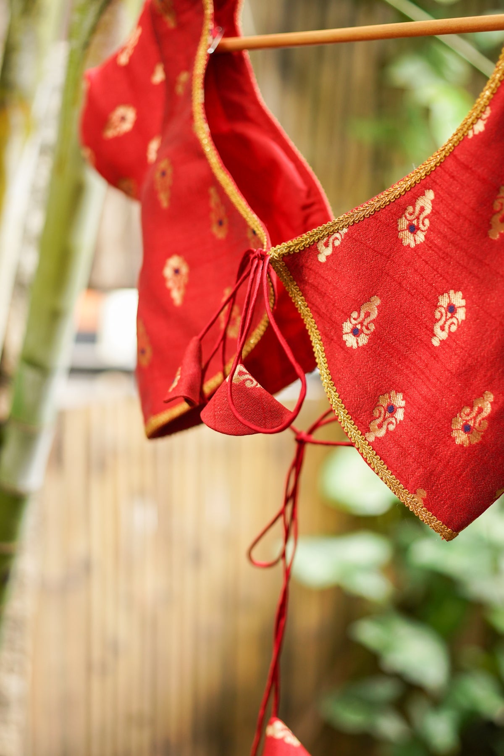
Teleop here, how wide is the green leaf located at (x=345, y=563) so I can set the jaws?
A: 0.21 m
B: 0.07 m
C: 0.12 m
B
